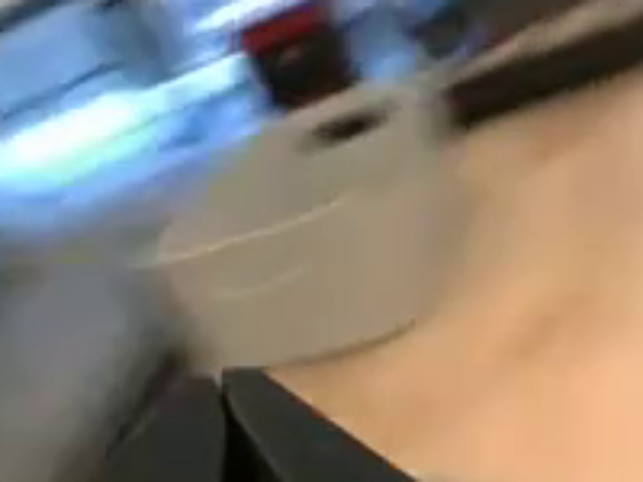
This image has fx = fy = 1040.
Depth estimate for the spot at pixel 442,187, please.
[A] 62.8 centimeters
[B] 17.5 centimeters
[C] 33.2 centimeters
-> [A]
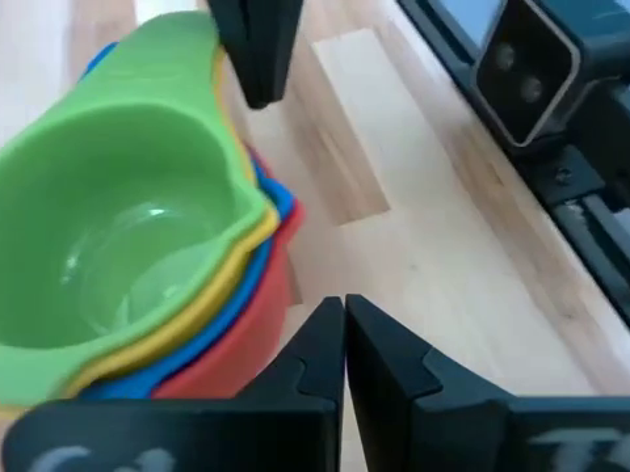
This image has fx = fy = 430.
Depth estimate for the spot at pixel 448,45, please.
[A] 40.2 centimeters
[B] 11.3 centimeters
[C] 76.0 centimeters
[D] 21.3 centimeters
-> [D]
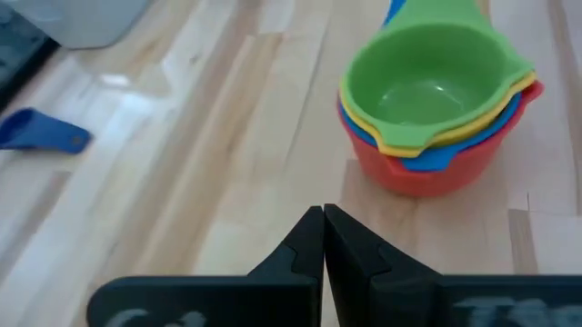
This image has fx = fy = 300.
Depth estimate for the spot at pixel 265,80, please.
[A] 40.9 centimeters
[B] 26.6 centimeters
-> [B]
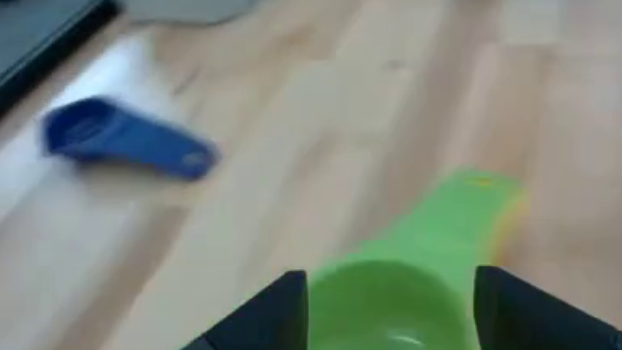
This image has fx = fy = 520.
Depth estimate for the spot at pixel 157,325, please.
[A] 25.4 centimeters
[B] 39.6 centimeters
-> [A]
